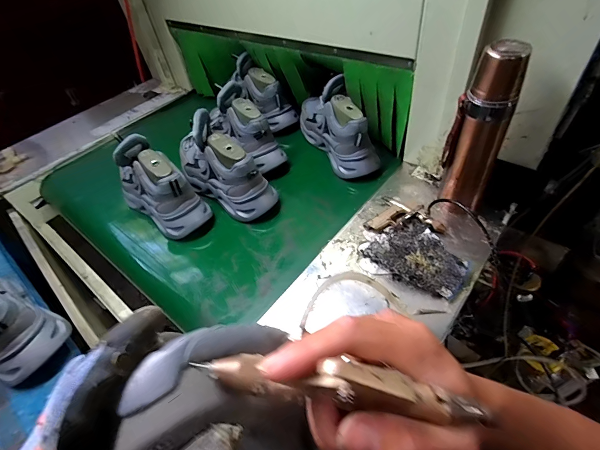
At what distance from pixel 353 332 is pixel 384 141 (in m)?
0.69

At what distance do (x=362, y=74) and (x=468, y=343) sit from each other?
980 millimetres

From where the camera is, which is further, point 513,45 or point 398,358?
point 513,45

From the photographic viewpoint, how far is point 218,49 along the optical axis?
0.94 m

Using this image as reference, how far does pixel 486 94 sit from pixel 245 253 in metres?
0.48

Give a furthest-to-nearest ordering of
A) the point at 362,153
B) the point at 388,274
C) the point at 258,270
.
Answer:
the point at 362,153
the point at 258,270
the point at 388,274

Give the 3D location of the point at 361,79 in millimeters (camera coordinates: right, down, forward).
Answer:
(132, -313, 696)

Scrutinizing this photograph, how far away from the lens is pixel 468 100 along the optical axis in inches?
18.40

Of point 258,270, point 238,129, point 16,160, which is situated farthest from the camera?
point 16,160

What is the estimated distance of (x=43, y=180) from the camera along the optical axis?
0.90 meters

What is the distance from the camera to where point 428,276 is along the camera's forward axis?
50.8 centimetres

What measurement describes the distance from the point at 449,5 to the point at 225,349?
0.57 meters

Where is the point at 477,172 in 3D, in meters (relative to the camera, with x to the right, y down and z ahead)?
(0.298, -0.088, 0.541)

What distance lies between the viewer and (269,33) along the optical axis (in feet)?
2.51

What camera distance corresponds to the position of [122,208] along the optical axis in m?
0.78

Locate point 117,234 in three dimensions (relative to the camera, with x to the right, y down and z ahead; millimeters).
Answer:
(-431, 21, 763)

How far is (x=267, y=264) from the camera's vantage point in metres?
0.61

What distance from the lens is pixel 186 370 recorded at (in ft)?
0.52

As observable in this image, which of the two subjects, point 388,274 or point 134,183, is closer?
point 388,274

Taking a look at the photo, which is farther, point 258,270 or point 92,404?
point 258,270

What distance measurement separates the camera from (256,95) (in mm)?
888

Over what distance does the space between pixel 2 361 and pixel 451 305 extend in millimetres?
664

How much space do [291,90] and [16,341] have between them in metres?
0.79
